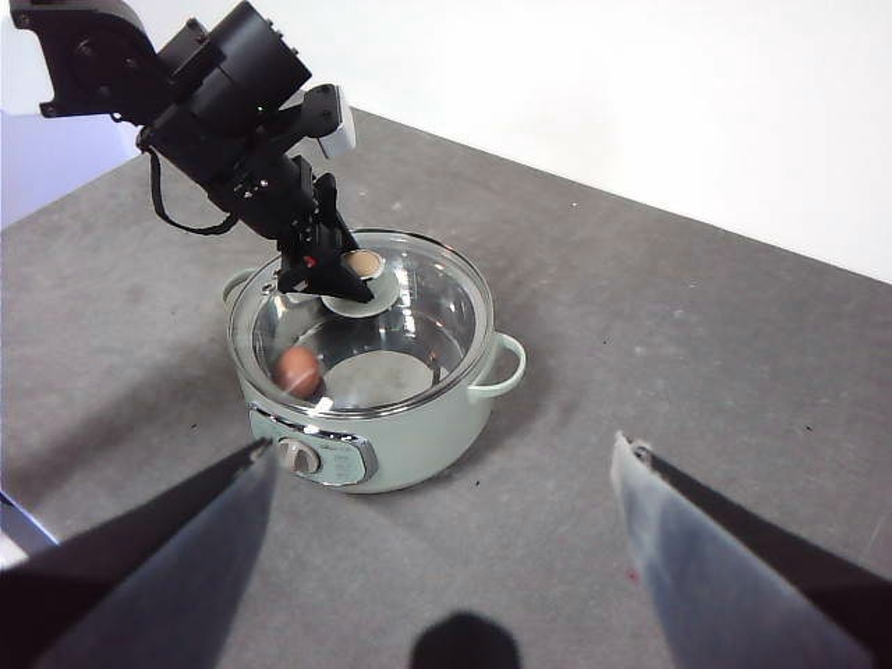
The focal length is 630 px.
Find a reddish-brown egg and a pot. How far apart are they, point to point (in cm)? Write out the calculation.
Reddish-brown egg: pixel (297, 371), depth: about 58.3 cm
Pot: pixel (418, 432), depth: about 52.1 cm
Difference across the image: about 12.6 cm
Depth difference = 58.3 - 52.1 = 6.2 cm
Straight-line distance = sqrt(difference across the image^2 + depth difference^2) = sqrt(12.6^2 + 6.2^2) = 14.0 cm
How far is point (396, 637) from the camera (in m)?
0.510
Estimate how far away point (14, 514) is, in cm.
58.5
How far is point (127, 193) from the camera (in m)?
0.917
